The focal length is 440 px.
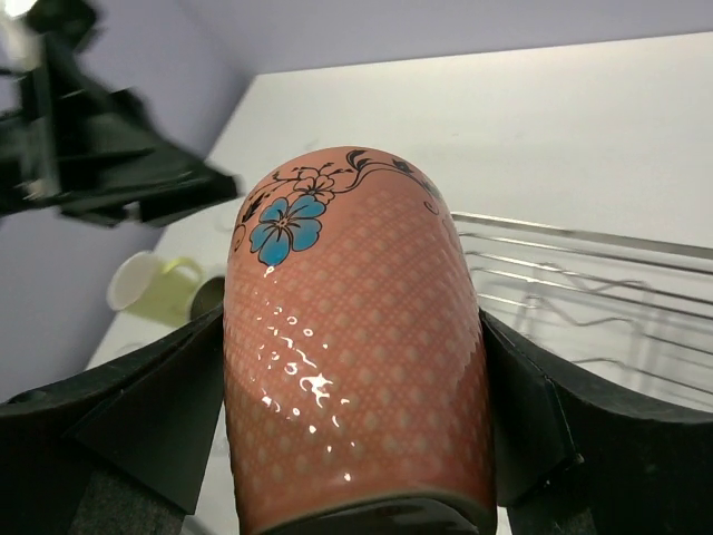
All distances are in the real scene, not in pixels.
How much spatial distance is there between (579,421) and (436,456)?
2.7 cm

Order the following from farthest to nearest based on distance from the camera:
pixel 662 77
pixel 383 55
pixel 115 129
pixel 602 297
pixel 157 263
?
1. pixel 383 55
2. pixel 157 263
3. pixel 662 77
4. pixel 602 297
5. pixel 115 129

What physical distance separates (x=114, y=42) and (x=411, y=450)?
86.4cm

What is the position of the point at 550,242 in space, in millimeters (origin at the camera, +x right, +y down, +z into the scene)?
(192, -23, 453)

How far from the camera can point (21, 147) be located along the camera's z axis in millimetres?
253

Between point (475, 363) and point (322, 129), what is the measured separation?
2.161 feet

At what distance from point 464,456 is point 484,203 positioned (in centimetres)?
45.2

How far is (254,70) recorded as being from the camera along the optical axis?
88.7cm

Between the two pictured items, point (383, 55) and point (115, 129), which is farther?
point (383, 55)

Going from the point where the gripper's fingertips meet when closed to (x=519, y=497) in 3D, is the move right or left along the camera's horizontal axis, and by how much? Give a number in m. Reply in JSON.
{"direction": "right", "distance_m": 0.041}

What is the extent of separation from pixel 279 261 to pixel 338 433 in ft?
0.14

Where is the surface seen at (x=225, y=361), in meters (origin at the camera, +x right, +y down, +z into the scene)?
(-0.035, 0.024, 0.110)

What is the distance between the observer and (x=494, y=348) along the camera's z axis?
0.385ft

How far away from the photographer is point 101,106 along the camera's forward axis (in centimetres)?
25.2

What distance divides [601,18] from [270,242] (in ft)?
1.89

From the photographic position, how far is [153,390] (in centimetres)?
9.4

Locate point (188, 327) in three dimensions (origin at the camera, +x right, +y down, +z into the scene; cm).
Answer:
(-5.0, 1.8, 12.3)

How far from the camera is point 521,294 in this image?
44.2 cm

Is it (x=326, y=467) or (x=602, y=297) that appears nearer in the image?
(x=326, y=467)

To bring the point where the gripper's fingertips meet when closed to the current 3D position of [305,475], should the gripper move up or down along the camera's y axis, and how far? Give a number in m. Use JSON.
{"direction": "down", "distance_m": 0.021}

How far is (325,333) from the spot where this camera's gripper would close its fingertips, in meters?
0.06

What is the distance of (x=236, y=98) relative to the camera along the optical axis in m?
0.92

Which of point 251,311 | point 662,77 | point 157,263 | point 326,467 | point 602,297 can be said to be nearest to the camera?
point 326,467

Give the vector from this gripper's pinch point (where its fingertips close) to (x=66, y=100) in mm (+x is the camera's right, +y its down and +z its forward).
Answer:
(-168, -114, 102)

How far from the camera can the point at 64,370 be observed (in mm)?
734

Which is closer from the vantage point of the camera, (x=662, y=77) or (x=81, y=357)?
(x=662, y=77)

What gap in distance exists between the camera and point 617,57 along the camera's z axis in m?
0.51
